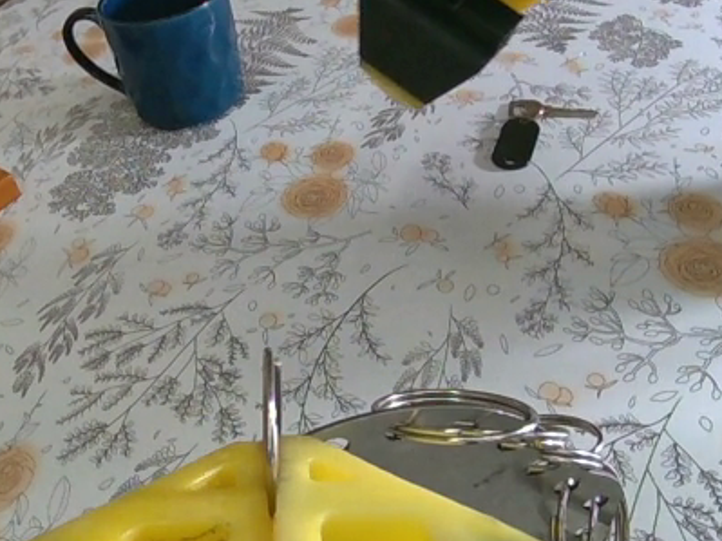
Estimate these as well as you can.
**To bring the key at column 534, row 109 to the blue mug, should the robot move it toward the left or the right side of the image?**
Left.

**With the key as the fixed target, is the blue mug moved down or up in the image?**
Down.

